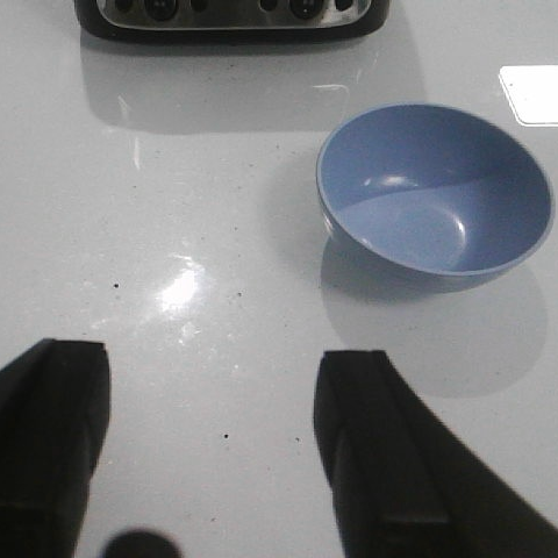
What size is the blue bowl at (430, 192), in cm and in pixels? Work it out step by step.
Real size ≈ 13.2 cm
Edges: (320, 154), (546, 236)
Apparent size = √((546 − 320)² + (236 − 154)²) = 240 px
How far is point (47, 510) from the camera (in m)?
0.077
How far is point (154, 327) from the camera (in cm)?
34.4
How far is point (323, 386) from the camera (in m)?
0.105
